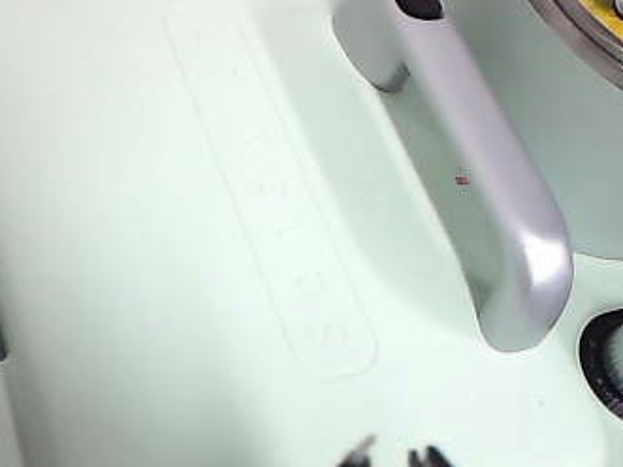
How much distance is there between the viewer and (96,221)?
25.3cm

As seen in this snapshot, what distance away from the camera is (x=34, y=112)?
0.269 m

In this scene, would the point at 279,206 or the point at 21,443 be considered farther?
the point at 279,206

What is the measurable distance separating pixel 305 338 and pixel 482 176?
0.242ft

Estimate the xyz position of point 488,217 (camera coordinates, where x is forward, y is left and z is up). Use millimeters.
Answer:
(259, -54, 5)

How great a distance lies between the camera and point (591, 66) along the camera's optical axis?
282mm

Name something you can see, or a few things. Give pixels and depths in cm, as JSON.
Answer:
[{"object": "griddle cover", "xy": [211, 234], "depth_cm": 26.1}]

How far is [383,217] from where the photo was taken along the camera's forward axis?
0.283 m

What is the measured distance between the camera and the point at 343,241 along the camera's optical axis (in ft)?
0.894

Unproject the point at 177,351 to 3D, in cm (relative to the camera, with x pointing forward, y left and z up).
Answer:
(23.7, 3.6, -3.2)

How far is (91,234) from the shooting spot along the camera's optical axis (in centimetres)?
25.1

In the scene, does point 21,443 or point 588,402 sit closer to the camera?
point 21,443

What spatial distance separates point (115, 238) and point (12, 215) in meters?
0.028

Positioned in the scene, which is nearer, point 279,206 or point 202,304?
point 202,304

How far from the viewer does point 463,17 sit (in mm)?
332

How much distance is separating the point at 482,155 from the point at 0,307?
0.145m

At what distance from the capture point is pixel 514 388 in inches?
10.23

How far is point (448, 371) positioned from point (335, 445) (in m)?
0.045
